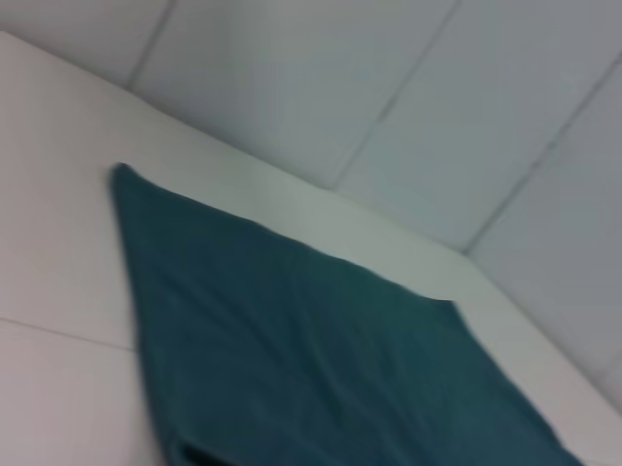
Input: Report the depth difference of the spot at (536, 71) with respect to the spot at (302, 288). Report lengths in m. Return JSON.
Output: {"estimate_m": 0.459}
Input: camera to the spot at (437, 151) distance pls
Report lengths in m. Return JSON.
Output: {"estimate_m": 1.096}
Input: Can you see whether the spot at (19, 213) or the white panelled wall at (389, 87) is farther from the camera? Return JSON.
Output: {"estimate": "white panelled wall at (389, 87)"}
